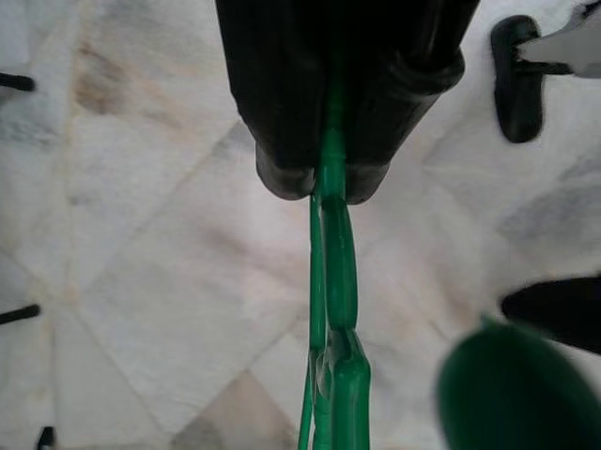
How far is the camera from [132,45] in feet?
1.971

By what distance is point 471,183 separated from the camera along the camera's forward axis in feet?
2.023

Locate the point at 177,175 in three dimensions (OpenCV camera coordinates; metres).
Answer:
(-0.211, -0.093, 0.639)

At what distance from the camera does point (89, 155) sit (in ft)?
2.114

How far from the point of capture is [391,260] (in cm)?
64.2

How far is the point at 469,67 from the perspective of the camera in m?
0.578

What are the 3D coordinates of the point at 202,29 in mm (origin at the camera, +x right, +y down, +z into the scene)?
(-155, -318, 589)

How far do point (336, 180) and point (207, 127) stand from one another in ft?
1.962

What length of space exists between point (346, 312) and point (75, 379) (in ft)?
2.859

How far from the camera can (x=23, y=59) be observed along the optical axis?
0.618 meters

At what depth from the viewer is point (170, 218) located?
656 millimetres

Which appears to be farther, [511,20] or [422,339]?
[422,339]

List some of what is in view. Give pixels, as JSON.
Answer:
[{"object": "thin green hanger", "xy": [337, 280]}]

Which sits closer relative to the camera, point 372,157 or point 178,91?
point 372,157

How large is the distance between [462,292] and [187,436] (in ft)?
1.928

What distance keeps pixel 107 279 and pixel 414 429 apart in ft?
2.088

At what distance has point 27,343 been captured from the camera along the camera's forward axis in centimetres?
75.0

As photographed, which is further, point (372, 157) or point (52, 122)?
point (52, 122)
